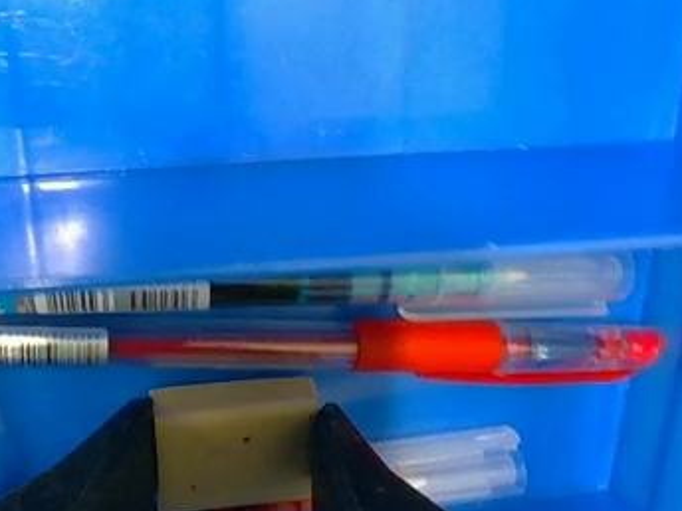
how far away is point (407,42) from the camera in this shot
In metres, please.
Approx. 0.140 m.
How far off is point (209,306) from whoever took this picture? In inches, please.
Approx. 5.4 in.
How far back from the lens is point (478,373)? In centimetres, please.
Approx. 15.7 cm.
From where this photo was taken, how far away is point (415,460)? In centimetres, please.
Approx. 16.3 cm.
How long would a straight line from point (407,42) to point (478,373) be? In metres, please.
Approx. 0.065 m.
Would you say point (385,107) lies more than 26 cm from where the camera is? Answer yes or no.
No.
